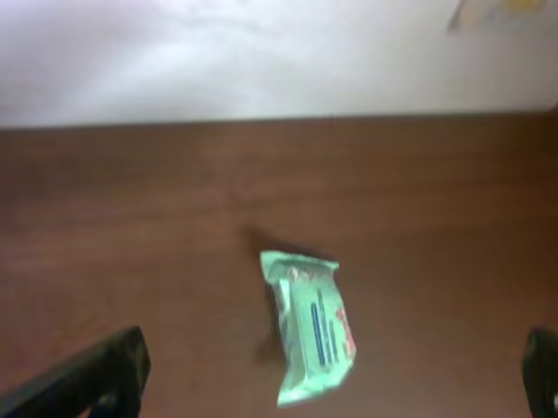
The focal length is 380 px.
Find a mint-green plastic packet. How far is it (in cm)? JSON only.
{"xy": [320, 350], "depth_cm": 30.8}
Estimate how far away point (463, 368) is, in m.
0.360
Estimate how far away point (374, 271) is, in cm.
38.6
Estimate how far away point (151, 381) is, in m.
0.314
